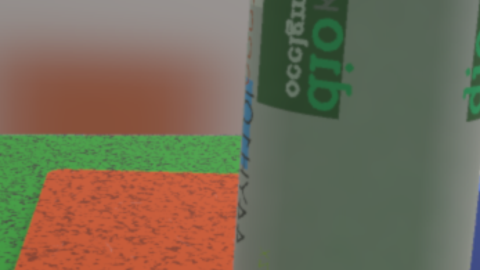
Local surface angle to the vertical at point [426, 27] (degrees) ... 0
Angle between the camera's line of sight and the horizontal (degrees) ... 12
